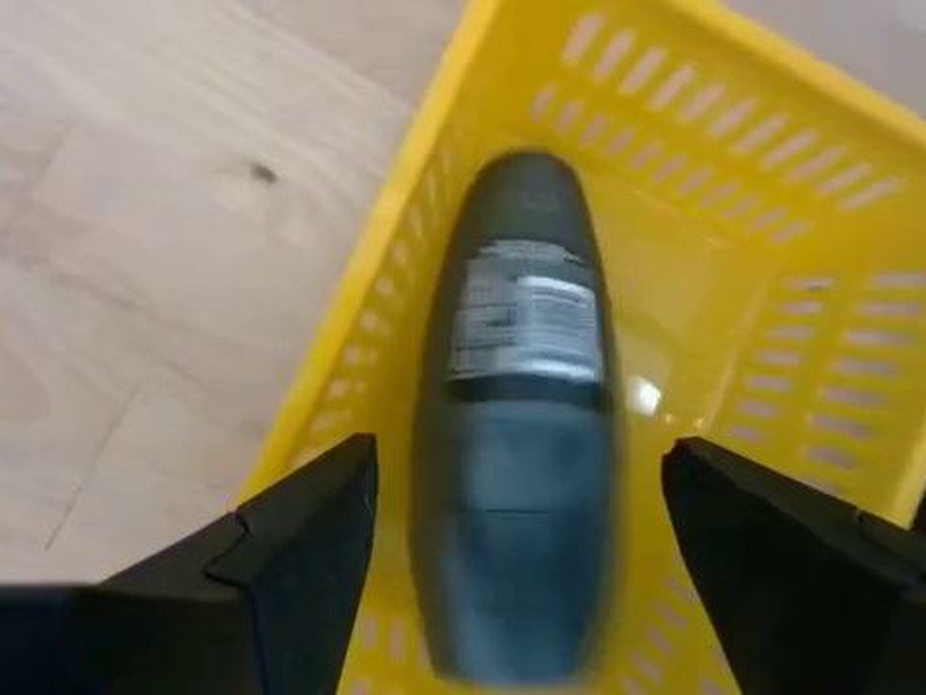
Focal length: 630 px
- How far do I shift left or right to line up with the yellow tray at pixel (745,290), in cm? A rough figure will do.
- right 7 centimetres
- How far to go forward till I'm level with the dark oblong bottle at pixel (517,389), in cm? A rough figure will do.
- roughly 2 centimetres
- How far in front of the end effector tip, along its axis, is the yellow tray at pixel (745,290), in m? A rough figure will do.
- roughly 0.07 metres
